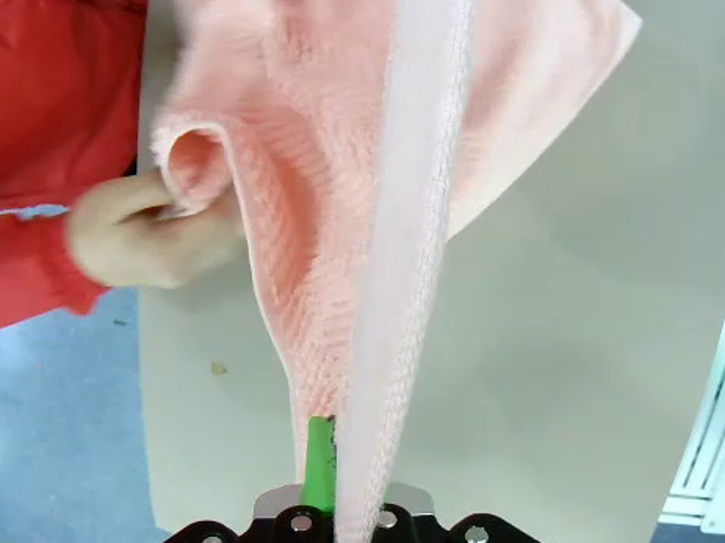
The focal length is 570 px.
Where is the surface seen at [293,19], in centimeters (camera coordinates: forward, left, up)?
(41.8, 5.3, 20.0)

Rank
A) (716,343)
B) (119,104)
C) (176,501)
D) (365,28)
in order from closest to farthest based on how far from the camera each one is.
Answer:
(365,28), (716,343), (119,104), (176,501)

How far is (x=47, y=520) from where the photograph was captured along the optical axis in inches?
79.66

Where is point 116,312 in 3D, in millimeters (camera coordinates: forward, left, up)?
(1677, 776, -123)

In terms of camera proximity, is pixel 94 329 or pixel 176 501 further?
pixel 94 329

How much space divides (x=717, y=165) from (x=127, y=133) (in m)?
0.584

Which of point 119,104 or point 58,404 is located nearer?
point 119,104

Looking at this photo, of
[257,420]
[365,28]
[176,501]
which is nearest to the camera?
[365,28]

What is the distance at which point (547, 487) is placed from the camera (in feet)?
1.755

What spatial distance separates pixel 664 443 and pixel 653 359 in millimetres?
95

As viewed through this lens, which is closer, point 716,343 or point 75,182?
point 716,343

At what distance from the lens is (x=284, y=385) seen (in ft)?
1.892

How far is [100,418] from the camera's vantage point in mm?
1798

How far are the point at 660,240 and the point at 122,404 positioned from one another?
1.749 m

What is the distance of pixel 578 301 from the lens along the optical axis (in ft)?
1.609

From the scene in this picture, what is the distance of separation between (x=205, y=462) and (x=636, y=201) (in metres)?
0.540

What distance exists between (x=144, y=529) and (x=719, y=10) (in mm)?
2228

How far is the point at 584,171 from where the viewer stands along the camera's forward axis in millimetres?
465

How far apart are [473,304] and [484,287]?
0.75 inches

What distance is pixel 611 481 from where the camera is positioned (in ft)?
1.697

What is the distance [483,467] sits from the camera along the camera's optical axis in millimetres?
547

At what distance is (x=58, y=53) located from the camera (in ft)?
1.385

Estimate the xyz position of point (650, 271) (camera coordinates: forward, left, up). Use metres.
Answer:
(0.469, -0.261, 0.002)
